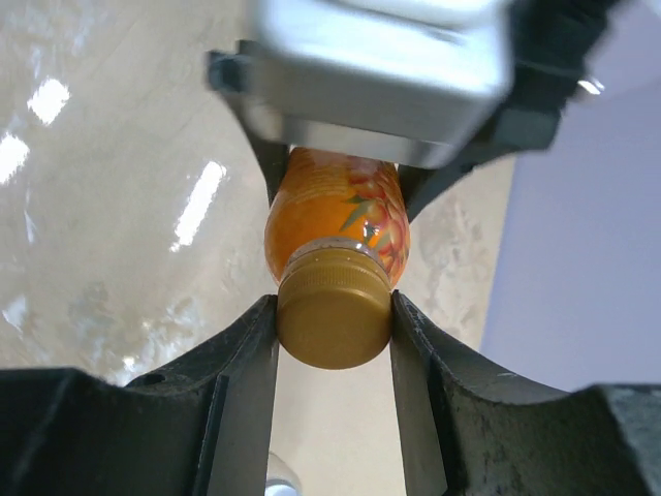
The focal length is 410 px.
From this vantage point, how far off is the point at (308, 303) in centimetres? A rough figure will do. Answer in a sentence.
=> The point at (308, 303) sits 13 cm from the camera.
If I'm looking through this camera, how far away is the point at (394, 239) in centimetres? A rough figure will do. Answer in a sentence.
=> The range from the camera to the point at (394, 239) is 16 cm.
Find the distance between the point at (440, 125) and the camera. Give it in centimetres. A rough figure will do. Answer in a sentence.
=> The point at (440, 125) appears at a camera distance of 7 cm.
